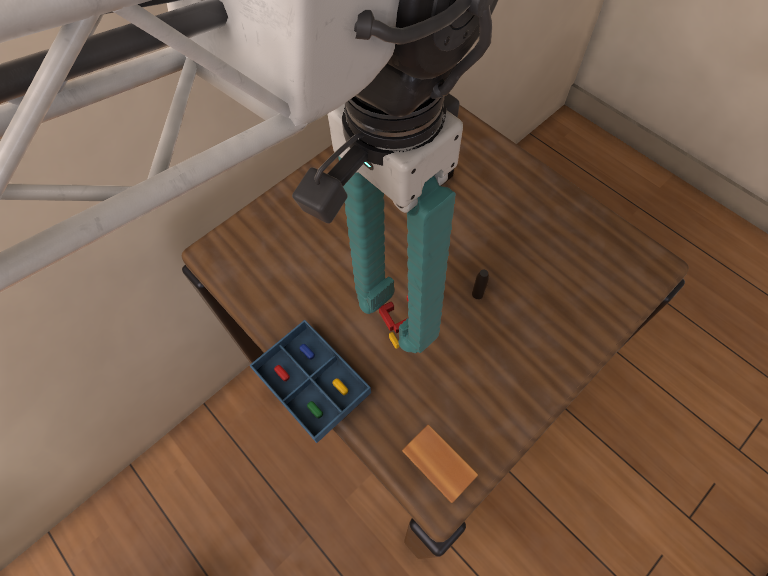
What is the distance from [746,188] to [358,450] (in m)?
1.627

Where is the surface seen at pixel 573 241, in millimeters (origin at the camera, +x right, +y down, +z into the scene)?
(302, -74, 838)

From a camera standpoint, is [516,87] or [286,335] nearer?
[286,335]

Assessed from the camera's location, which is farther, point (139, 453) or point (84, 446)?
point (139, 453)

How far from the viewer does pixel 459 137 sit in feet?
1.153

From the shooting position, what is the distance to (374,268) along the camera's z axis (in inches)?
22.57

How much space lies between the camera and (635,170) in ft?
6.024

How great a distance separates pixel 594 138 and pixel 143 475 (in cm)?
181.9

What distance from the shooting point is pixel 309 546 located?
1317mm

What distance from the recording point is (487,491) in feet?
2.216

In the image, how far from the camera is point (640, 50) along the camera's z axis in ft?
5.404

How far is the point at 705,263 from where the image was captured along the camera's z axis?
5.447 feet

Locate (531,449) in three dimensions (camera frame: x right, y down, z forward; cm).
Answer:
(39.5, 43.3, 141.2)

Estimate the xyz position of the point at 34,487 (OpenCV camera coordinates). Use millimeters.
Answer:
(-781, 446, 1176)

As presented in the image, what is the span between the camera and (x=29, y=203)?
727 millimetres

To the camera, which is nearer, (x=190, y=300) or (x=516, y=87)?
(x=190, y=300)

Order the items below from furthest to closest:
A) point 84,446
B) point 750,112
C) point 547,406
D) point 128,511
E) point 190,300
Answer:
point 750,112, point 128,511, point 84,446, point 190,300, point 547,406

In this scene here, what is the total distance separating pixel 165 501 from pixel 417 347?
3.622 ft

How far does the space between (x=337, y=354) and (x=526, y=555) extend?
901 millimetres

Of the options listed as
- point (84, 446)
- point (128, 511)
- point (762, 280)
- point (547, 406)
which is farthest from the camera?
point (762, 280)

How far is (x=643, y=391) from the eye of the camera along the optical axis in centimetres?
147.7

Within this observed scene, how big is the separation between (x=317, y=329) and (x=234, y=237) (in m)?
0.219

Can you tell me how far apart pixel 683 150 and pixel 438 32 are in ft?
6.015
